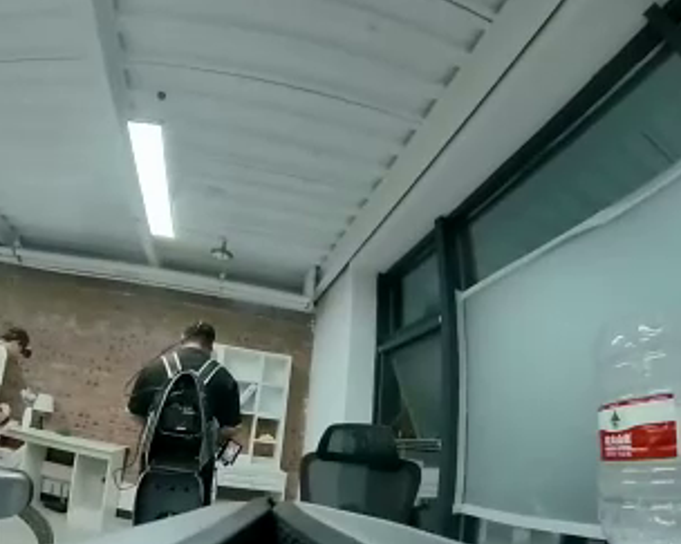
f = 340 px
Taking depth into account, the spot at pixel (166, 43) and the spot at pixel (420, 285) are 221 cm apart.
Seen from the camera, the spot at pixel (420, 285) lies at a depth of 258 cm.
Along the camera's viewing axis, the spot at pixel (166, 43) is 146 cm out.
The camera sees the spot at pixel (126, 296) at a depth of 303 cm.
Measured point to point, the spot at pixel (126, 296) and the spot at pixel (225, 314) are 105 cm apart.
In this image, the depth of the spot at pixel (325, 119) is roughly 196 cm.
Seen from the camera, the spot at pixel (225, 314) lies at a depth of 333 cm.
